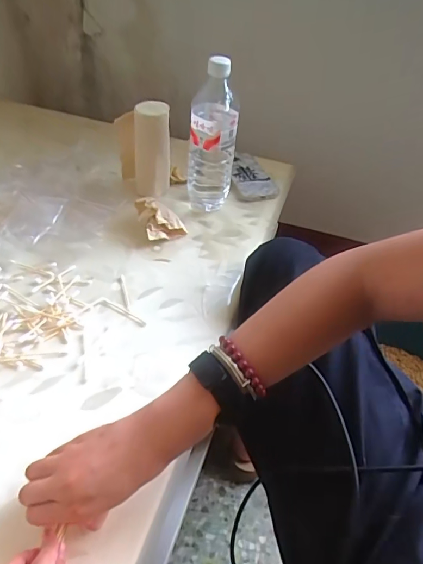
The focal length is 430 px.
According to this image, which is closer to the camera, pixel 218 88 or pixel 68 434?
pixel 68 434

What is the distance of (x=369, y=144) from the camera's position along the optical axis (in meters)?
0.68

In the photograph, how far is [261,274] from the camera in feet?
1.74

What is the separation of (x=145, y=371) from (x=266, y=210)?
34.0cm

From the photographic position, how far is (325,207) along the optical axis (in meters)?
0.92

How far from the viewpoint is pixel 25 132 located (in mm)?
806

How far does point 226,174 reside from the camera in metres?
0.66

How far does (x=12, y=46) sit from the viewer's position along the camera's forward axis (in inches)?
36.63

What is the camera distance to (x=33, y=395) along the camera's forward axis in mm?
446

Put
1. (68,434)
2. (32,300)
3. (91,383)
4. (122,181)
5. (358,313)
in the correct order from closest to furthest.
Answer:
1. (358,313)
2. (68,434)
3. (91,383)
4. (32,300)
5. (122,181)

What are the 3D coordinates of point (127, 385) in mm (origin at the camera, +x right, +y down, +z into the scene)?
(-90, 111, 464)

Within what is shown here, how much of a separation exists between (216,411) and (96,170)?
1.648 ft

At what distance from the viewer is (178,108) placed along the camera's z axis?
901 mm

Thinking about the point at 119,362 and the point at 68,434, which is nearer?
the point at 68,434

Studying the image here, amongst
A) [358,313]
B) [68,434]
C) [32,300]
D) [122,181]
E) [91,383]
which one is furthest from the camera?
[122,181]

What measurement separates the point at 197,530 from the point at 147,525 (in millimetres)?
419

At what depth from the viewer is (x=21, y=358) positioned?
47.4 centimetres

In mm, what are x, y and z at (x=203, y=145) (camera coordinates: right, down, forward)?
(-11, -190, 599)

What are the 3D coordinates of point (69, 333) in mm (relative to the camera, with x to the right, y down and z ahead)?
(-165, 60, 502)

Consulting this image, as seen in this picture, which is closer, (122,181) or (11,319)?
(11,319)

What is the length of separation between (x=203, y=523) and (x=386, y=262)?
2.011 feet

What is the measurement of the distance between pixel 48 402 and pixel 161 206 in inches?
12.22

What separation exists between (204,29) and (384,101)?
31.6 cm
